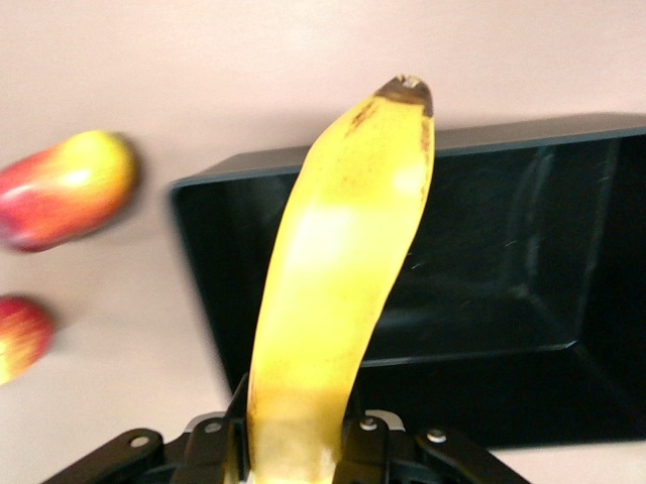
- est. distance the spot at pixel [625, 329] to the banana at pixel [337, 292]: 320 mm
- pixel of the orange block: not in view
- camera proximity the spot at pixel [131, 65] vs the spot at pixel [410, 417]: the spot at pixel [131, 65]
